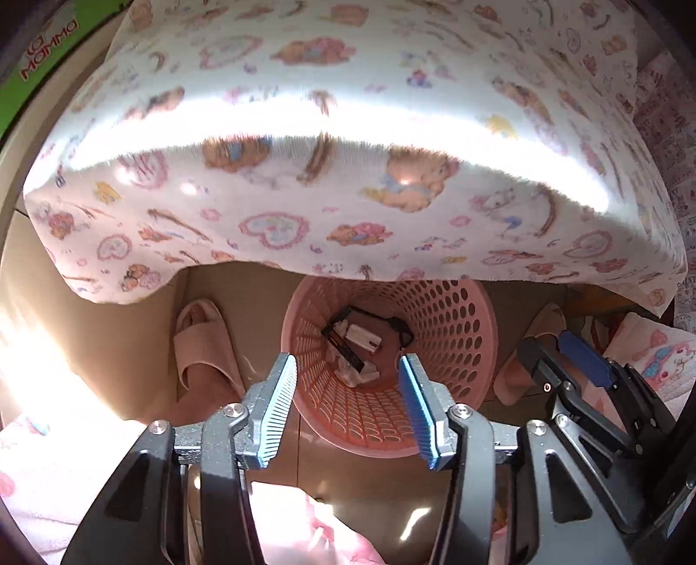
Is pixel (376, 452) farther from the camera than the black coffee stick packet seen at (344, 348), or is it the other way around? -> The black coffee stick packet seen at (344, 348)
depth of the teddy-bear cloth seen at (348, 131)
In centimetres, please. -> 6.9 centimetres
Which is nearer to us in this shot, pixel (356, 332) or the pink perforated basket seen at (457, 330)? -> The pink perforated basket seen at (457, 330)
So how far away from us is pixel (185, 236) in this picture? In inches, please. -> 5.0 inches
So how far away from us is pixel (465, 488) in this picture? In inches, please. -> 1.8 inches
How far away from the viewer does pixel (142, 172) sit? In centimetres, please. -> 7.2 centimetres
